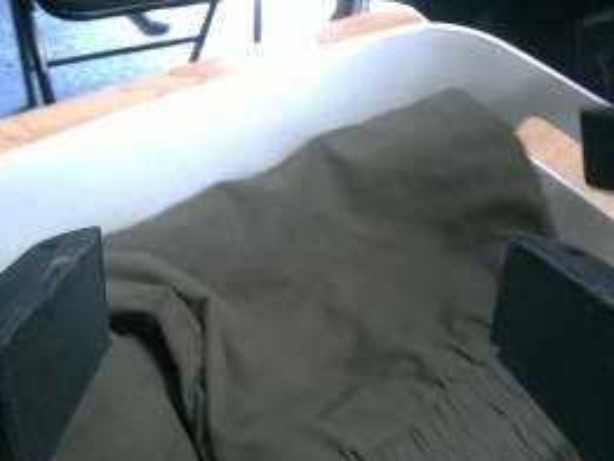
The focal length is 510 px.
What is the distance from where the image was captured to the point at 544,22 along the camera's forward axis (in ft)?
3.82

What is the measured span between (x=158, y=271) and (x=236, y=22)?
1407mm

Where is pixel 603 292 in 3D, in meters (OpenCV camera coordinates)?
(0.043, 0.009, 0.078)

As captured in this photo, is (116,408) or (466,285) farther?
(466,285)

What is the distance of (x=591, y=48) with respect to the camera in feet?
0.68

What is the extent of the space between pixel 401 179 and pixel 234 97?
0.09 metres

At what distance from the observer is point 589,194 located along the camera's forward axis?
0.27 meters

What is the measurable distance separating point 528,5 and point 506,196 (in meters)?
1.11

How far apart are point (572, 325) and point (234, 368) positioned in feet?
0.41

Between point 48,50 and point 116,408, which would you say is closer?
point 116,408

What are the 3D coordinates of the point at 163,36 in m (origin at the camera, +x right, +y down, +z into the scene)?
(-0.416, -0.561, 1.455)

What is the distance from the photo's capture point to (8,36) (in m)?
1.36

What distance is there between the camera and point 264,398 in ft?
0.59

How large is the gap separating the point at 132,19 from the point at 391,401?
1.58m

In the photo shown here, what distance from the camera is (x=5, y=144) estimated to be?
0.29m

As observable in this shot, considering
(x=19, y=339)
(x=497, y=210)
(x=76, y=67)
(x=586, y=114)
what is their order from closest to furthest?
(x=19, y=339) → (x=586, y=114) → (x=497, y=210) → (x=76, y=67)

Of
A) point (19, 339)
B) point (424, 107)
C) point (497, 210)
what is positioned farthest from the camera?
point (424, 107)

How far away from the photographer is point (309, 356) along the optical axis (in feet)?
0.71

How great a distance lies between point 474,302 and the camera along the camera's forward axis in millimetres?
234

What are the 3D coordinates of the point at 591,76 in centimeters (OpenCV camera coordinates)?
(11.1, -6.0, 21.3)

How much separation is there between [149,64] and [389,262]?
128.3cm

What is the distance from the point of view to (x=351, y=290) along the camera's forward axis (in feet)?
0.80

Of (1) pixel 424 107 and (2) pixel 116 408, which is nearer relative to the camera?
(2) pixel 116 408
